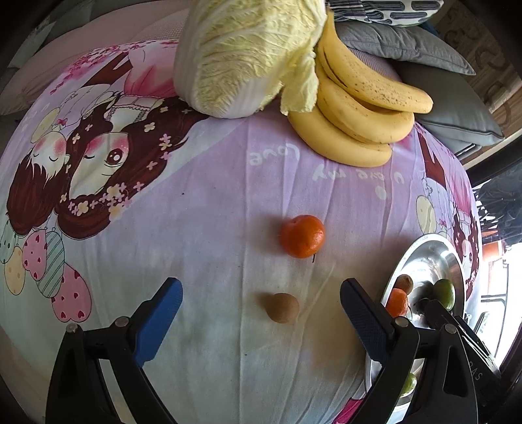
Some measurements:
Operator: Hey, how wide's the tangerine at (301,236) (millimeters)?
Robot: 36
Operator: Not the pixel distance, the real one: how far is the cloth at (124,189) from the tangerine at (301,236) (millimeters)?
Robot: 164
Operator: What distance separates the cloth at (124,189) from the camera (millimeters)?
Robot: 153
